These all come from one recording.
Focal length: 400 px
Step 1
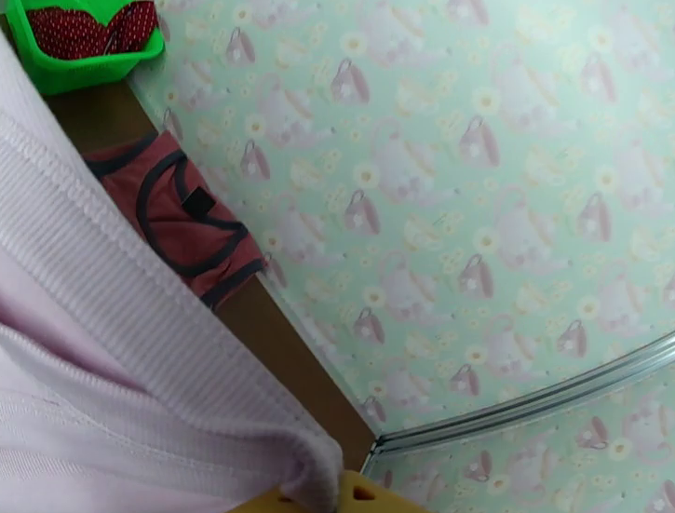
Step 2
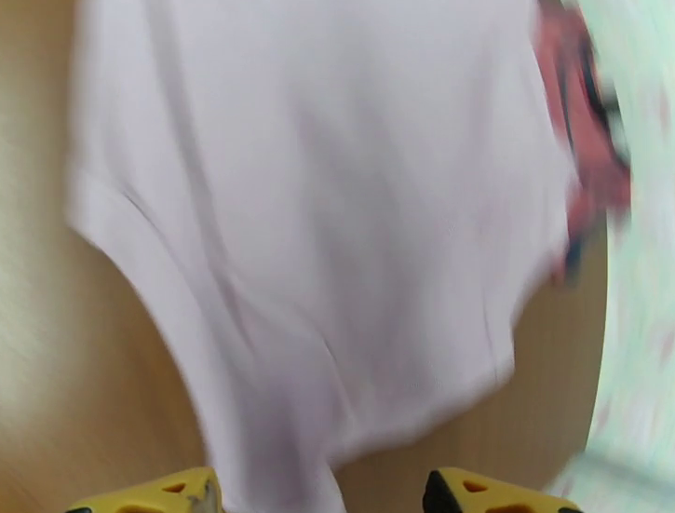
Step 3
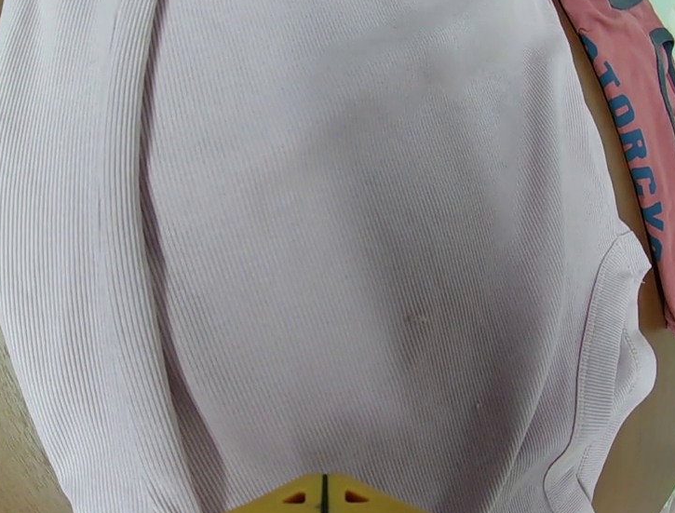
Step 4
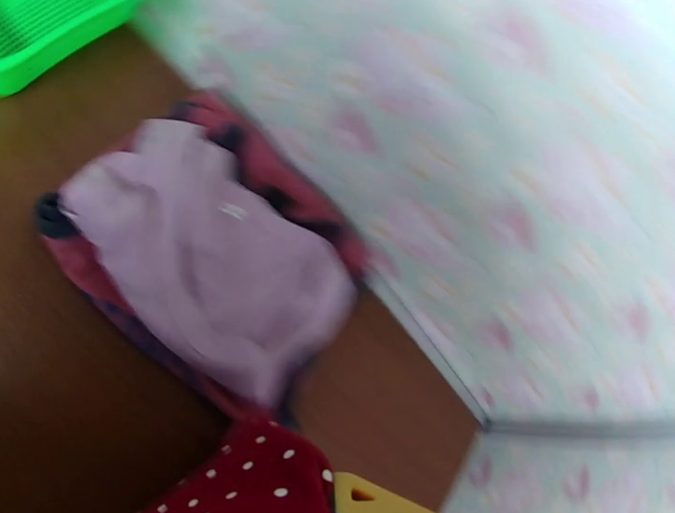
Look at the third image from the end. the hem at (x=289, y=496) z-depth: 21.4 cm
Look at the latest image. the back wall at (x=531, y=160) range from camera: 31.7 cm
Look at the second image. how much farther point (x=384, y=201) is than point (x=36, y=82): 10.3 cm
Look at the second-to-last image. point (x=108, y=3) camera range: 9.8 cm
